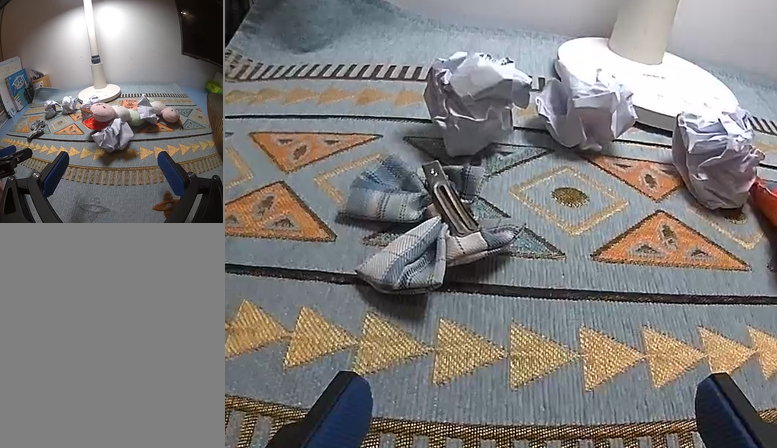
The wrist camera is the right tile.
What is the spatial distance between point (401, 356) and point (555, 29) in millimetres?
356

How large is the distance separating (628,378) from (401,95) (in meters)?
0.225

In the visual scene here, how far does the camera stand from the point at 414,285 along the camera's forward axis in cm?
15.4

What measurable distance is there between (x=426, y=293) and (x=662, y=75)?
275 mm

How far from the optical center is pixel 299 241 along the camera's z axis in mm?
180

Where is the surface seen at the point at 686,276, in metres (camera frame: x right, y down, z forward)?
(0.084, 0.023, 0.191)

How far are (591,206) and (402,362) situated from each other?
122mm

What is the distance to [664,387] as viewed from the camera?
0.482 feet

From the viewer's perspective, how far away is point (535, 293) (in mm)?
174

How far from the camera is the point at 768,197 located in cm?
22.1

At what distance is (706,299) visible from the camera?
18.2cm

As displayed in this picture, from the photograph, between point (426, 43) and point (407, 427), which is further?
point (426, 43)

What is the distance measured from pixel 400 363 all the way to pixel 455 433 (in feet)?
0.101

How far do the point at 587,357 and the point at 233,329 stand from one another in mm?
131

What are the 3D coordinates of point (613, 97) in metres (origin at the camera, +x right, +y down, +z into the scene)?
(0.059, -0.068, 0.230)

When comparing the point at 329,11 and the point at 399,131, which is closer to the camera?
the point at 399,131

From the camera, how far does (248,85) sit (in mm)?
286

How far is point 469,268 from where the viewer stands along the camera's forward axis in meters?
0.180

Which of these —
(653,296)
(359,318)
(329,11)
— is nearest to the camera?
(359,318)

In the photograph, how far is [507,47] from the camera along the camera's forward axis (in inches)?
14.72

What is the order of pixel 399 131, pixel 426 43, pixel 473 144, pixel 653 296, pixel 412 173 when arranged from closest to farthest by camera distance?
pixel 653 296 < pixel 412 173 < pixel 473 144 < pixel 399 131 < pixel 426 43

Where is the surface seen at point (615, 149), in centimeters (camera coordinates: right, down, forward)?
(6.9, -4.5, 26.5)
